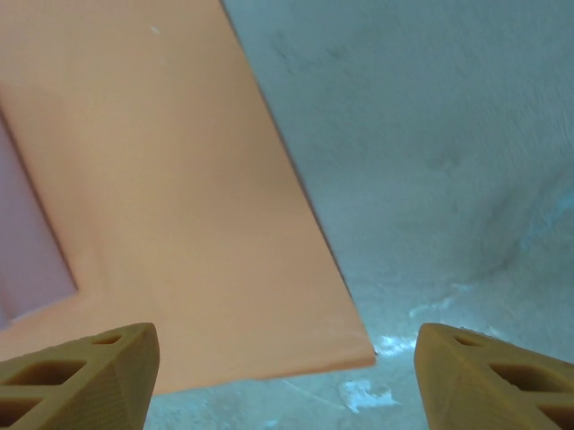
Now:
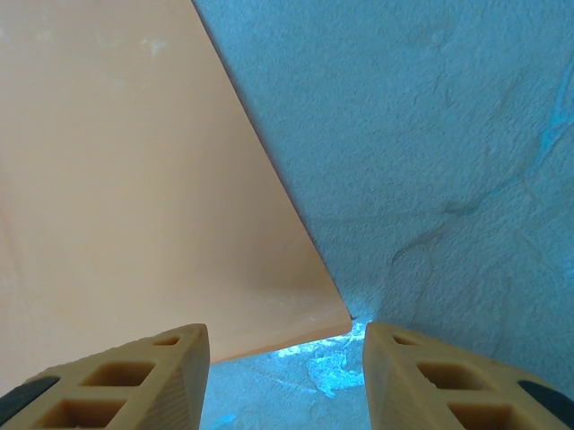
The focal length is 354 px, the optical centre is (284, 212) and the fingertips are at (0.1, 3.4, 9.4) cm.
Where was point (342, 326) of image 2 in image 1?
[368, 359]
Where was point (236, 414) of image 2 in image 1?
[278, 420]
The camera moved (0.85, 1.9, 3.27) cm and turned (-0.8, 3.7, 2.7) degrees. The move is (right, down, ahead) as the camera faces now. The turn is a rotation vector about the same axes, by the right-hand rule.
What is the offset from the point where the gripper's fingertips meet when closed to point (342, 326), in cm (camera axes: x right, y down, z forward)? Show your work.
Match in image 1: (368, 359)
Lens distortion: small
With the camera's turn undone = (368, 359) rotated by (0.8, -3.7, -2.7) degrees = (350, 348)
Disparity in y = 348 - 326 = 22 px
Pixels from centre = 348 - 212 = 136 px
Depth = (focal length * move down - pixels from centre * move ahead) / disparity = (354 * 1.9 - 136 * 3.27) / 22 = (672.6 - 444.72) / 22 = 227.88 / 22 = 10.4 cm
Right of the camera = (x - centre x) * depth / focal length = (342 - 284) * 10.4 / 354 = 1.7 cm
Down from the camera = (y - centre y) * depth / focal length = (326 - 212) * 10.4 / 354 = 3.3 cm
Offset = (right, down, depth) - fingertips = (1.7, 3.3, 10.4) - (0.1, 3.4, 9.4) = (1.6, -0.1, 1.0) cm
Between the fingers? maybe
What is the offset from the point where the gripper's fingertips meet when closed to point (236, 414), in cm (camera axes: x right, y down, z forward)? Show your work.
Match in image 1: (278, 420)
Lens distortion: small
With the camera's turn undone = (278, 420) rotated by (0.8, -3.7, -2.7) degrees = (265, 414)
Disparity in x = 265 - 236 = 29 px
Pixels from centre = 265 - 284 = -19 px
Depth = (focal length * move right - pixels from centre * move ahead) / disparity = (354 * 0.85 - (-19) * 3.27) / 29 = (300.9 - (-62.13)) / 29 = 363.03 / 29 = 12.5 cm
Right of the camera = (x - centre x) * depth / focal length = (236 - 284) * 12.5 / 354 = -1.7 cm
Down from the camera = (y - centre y) * depth / focal length = (414 - 212) * 12.5 / 354 = 7.1 cm
Offset = (right, down, depth) - fingertips = (-1.7, 7.1, 12.5) - (0.1, 3.4, 9.4) = (-1.8, 3.7, 3.1) cm
Between the fingers? no
